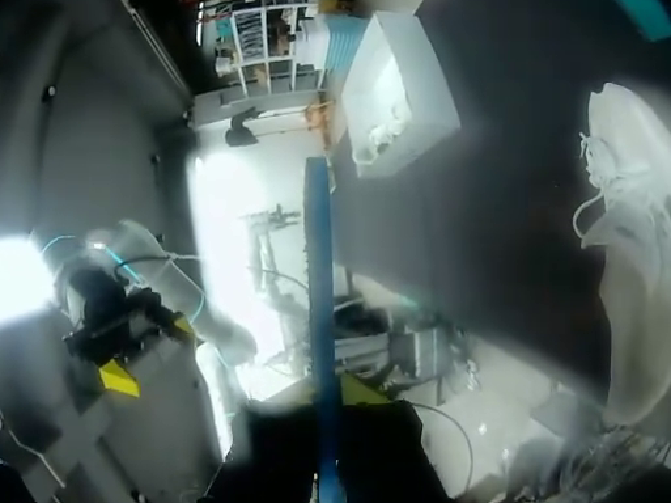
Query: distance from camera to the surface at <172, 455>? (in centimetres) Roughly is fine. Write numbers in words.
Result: two hundred fifty-six centimetres
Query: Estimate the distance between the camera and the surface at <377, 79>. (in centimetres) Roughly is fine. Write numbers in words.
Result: sixty-eight centimetres
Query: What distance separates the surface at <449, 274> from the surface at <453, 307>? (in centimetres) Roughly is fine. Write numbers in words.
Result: seven centimetres
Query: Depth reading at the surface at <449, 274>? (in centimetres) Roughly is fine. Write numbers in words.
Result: fifty-six centimetres
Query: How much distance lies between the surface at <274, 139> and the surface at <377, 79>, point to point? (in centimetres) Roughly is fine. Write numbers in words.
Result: four hundred forty-three centimetres
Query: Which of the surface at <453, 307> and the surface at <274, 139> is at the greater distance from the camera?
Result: the surface at <274, 139>
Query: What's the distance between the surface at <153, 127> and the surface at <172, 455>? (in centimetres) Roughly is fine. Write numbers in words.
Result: five hundred sixteen centimetres
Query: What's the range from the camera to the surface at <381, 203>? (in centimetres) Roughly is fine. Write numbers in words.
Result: ninety-one centimetres
